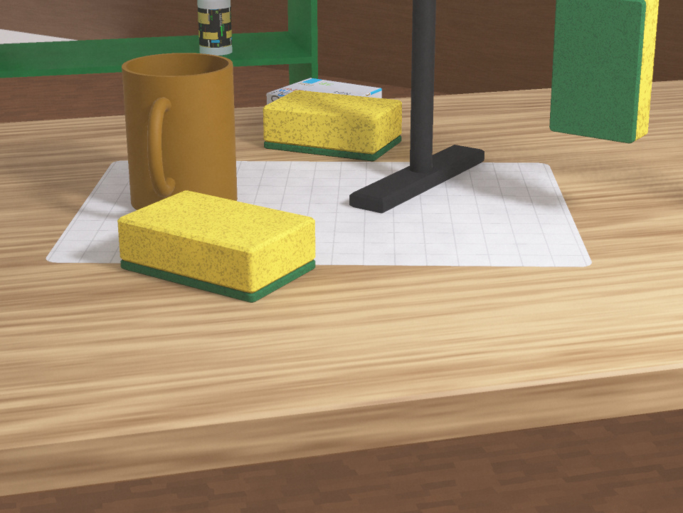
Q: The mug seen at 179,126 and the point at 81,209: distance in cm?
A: 10.8 centimeters
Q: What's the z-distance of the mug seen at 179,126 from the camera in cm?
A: 89.1 centimeters
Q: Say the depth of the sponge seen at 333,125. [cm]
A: 105.1 centimeters
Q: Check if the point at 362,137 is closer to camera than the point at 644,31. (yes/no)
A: No
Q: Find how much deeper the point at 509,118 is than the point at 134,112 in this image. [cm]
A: 28.0 centimeters
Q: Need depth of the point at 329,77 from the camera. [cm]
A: 482.7 centimeters
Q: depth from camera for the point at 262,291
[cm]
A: 77.1 centimeters
